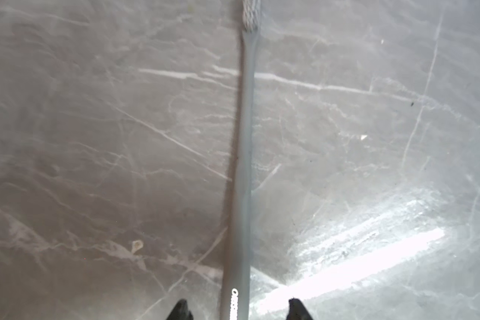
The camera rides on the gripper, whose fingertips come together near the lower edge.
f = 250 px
1. Approach-axis distance from fingertips to the grey toothbrush at (236, 272), please.
Options: 3.8 cm | 2.0 cm | 7.2 cm | 1.1 cm
3.8 cm
